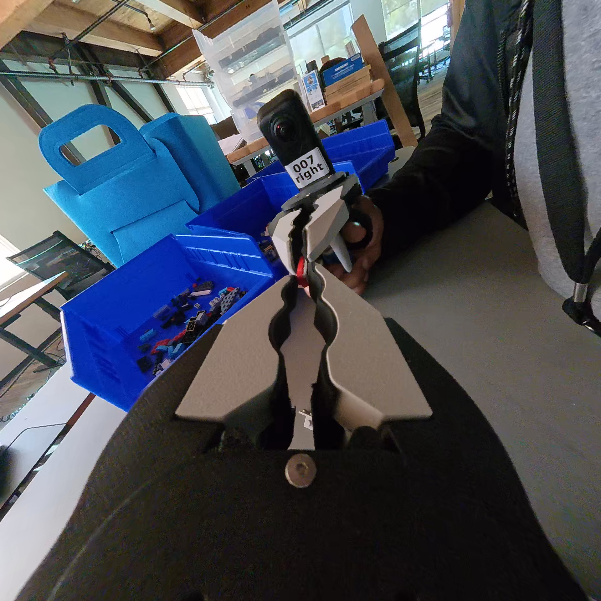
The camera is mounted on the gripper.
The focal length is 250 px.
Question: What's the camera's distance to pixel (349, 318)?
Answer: Roughly 0.097 metres.

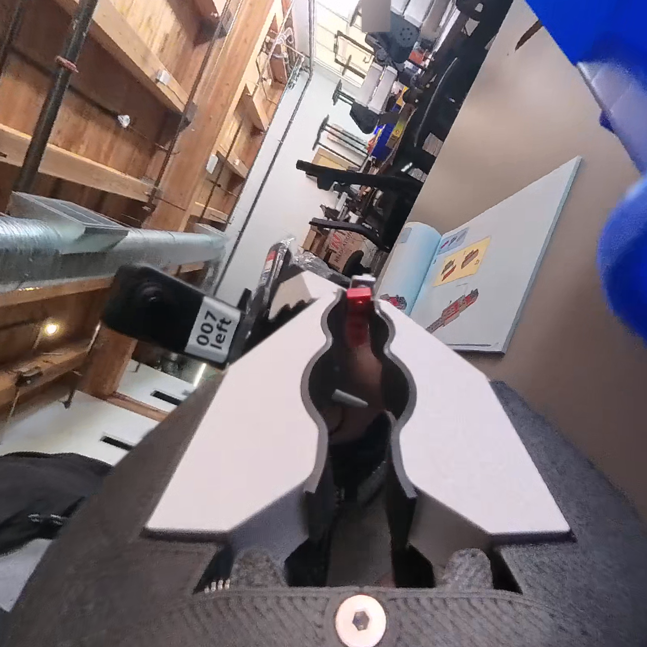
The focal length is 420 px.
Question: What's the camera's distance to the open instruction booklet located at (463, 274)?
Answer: Roughly 0.331 metres.

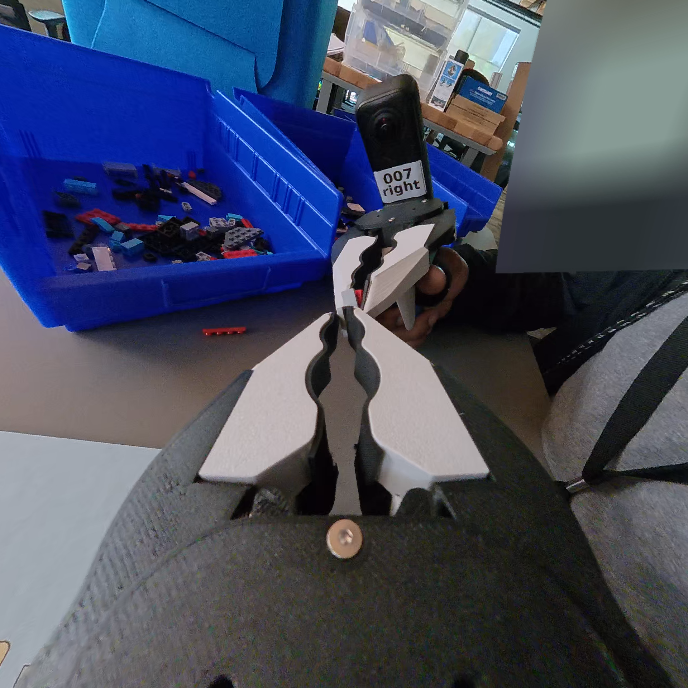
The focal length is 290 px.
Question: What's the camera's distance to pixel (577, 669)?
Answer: Roughly 0.038 metres.

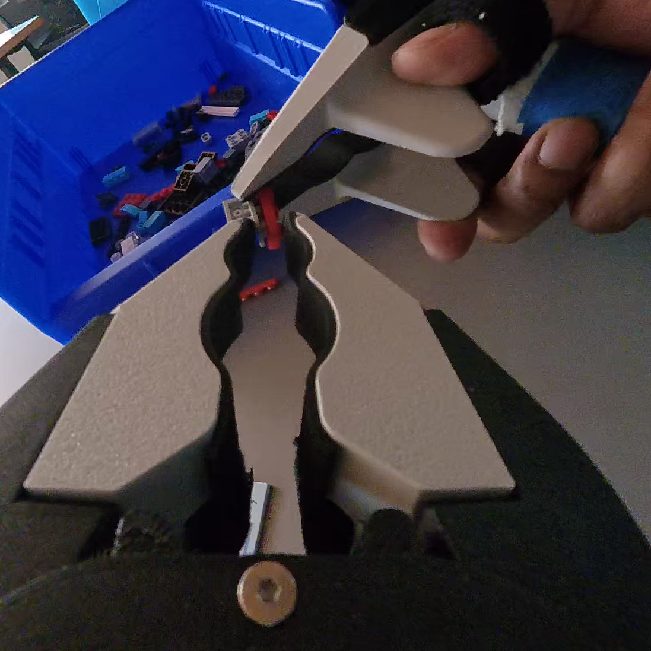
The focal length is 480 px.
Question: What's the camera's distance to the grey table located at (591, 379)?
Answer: Roughly 0.186 metres.

